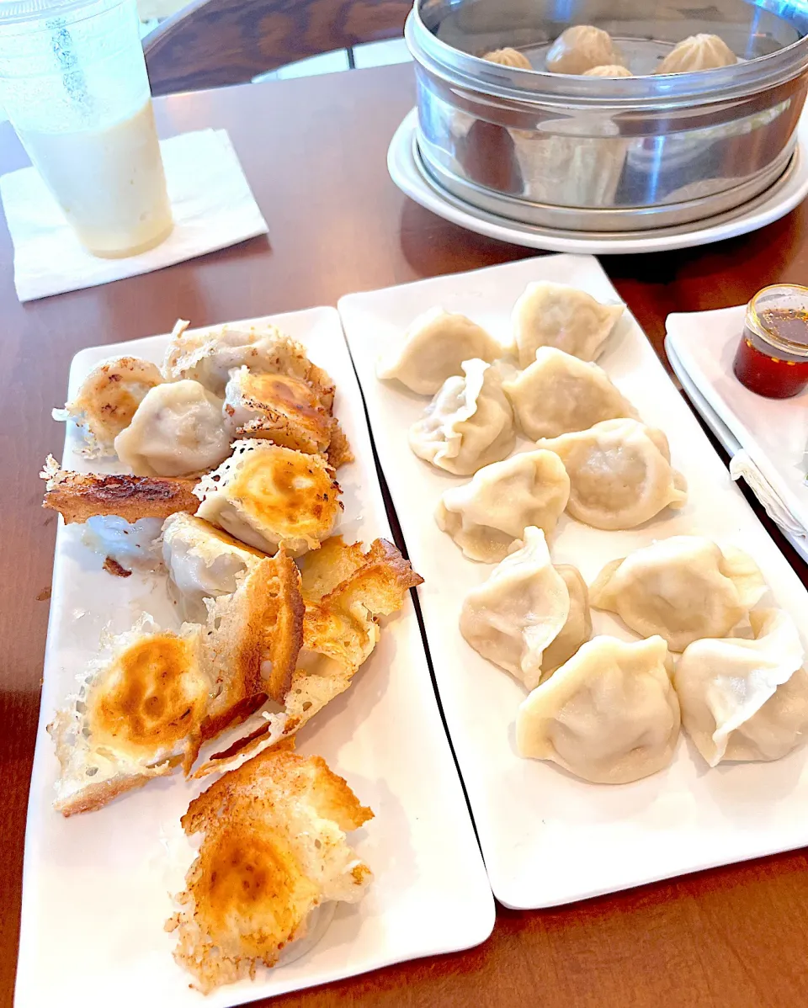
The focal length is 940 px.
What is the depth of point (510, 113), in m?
0.440
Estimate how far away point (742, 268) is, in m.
0.488
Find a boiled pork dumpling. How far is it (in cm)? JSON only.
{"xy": [680, 590], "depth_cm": 34.1}
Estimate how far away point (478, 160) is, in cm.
47.4
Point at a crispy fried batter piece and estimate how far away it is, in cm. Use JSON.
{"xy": [264, 864], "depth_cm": 27.5}
